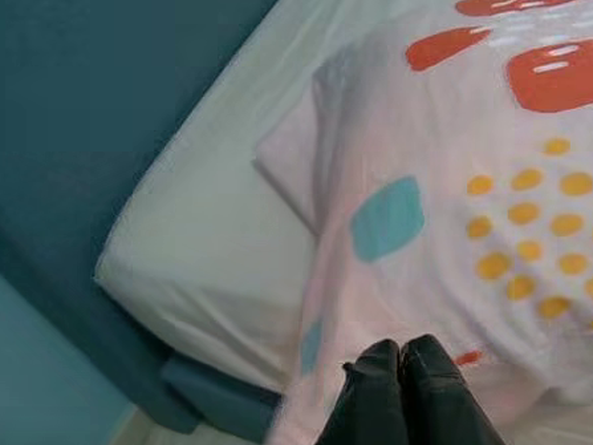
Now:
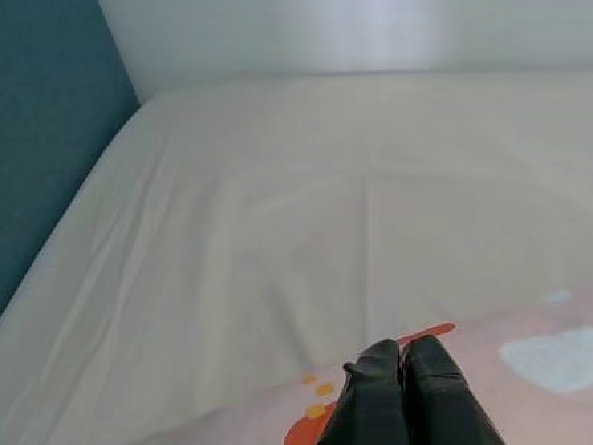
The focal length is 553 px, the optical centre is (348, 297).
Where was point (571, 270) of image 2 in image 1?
out of view
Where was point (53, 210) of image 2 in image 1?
out of view
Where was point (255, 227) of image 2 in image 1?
out of view
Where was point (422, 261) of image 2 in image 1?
out of view
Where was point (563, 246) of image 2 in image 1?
out of view
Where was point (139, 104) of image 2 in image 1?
out of view
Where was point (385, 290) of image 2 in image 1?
out of view
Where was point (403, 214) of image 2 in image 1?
out of view
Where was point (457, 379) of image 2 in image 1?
on the gripper
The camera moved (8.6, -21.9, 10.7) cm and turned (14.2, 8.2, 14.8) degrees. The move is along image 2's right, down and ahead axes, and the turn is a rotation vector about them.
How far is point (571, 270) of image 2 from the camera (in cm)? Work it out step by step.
Match in image 1: out of view, so can't triangulate
Depth by eye: about 49.6 cm
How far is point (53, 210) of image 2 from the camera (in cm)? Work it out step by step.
Match in image 1: out of view, so can't triangulate
Depth by eye: about 64.2 cm
